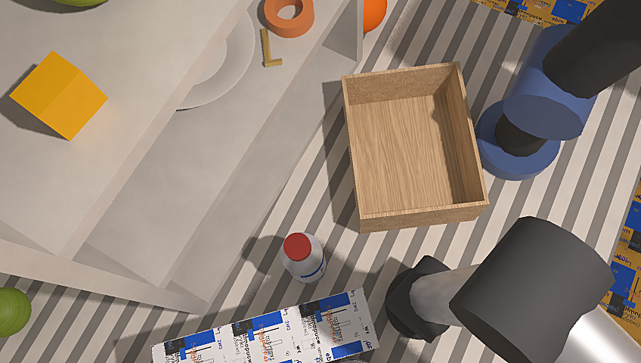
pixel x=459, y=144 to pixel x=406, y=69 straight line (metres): 0.128
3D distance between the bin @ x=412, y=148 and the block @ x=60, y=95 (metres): 0.513
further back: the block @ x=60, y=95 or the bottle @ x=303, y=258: bottle
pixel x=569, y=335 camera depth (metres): 0.302
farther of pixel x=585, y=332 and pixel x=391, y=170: pixel x=391, y=170
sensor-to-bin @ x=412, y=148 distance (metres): 0.752
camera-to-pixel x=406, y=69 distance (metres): 0.699
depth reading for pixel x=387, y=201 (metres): 0.731
